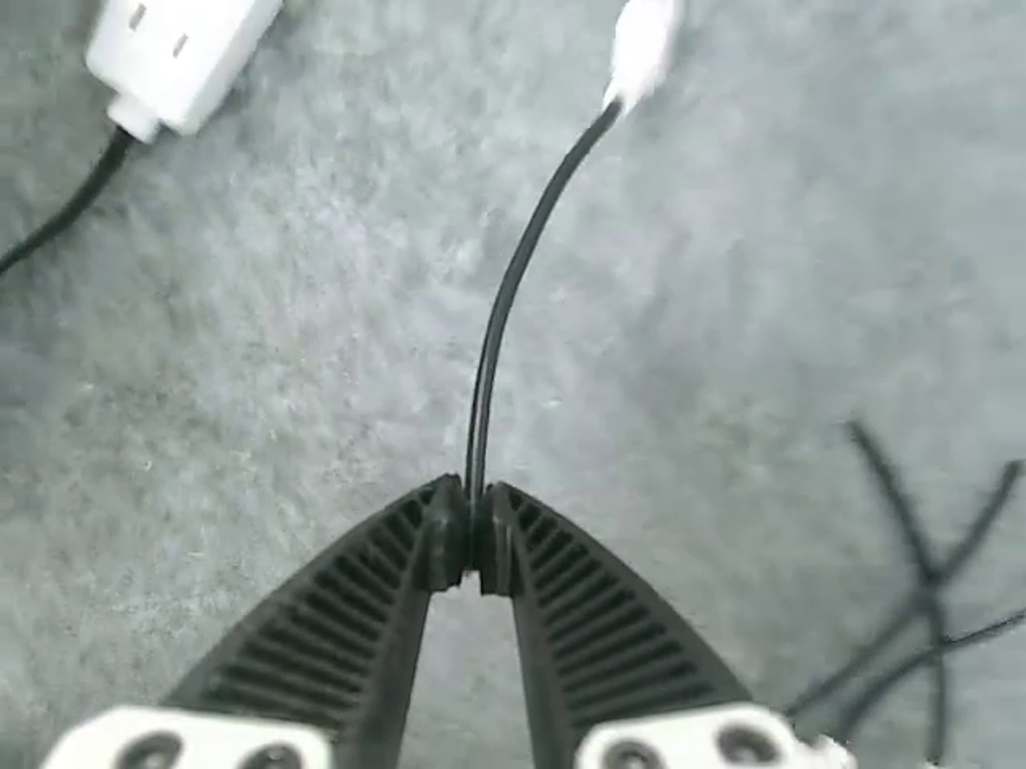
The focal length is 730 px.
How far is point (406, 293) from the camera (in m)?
0.227
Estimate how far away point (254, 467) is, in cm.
22.4
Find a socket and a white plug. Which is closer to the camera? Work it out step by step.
Socket: at (169, 48), depth ≈ 19.8 cm
White plug: at (643, 48), depth ≈ 23.3 cm
Comparison: 19.8 < 23.3
Answer: socket
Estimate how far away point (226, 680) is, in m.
0.082
